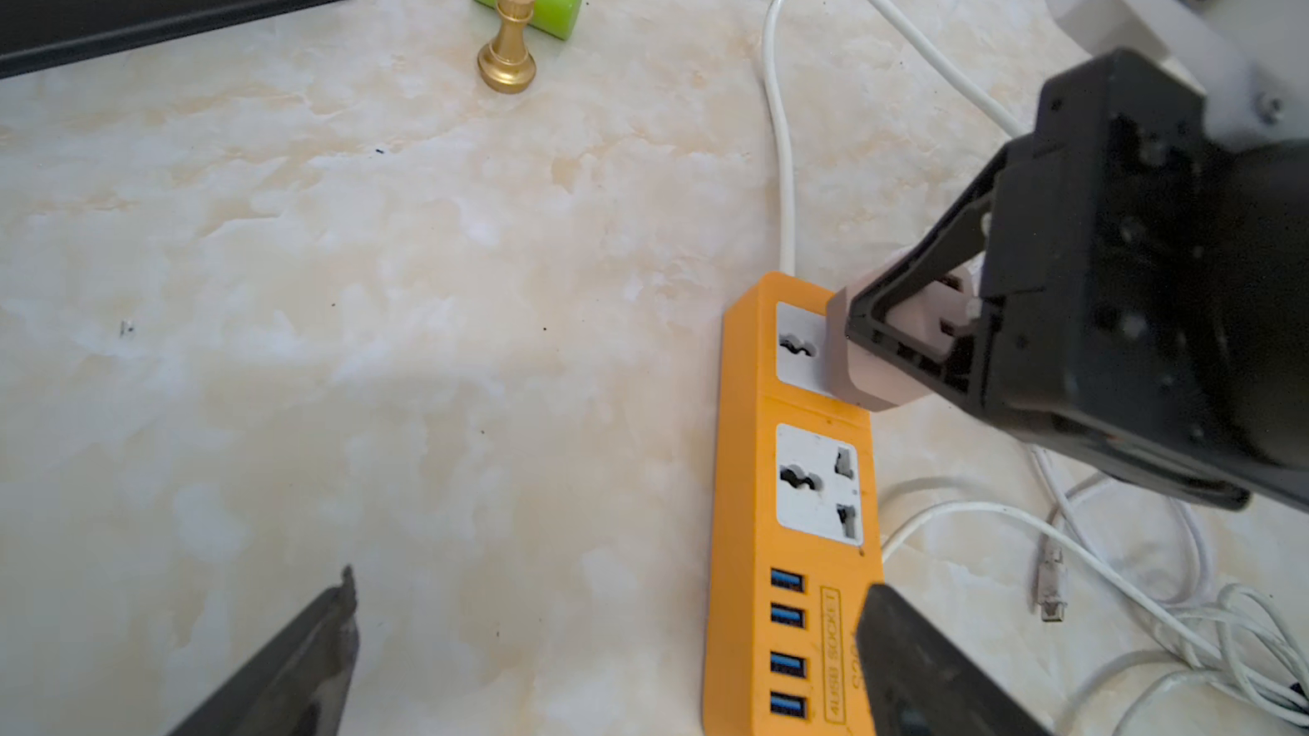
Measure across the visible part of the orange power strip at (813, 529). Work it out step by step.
Physical size ~ 5.4 cm
Endpoints: (713, 531), (877, 529)
Size in the image = sqrt((877 - 713)**2 + (531 - 529)**2) = 164 px
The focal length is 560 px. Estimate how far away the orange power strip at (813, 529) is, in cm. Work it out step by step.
Distance from the camera = focal length * physical size / size in the image = 560 * 5.4 / 164 = 18.4 cm
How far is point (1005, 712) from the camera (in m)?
0.07
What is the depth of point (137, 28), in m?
0.24
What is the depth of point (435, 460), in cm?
19.6
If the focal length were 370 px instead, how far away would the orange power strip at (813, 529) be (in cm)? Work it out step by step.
Distance from the camera = focal length * physical size / size in the image = 370 * 5.4 / 164 = 12.2 cm
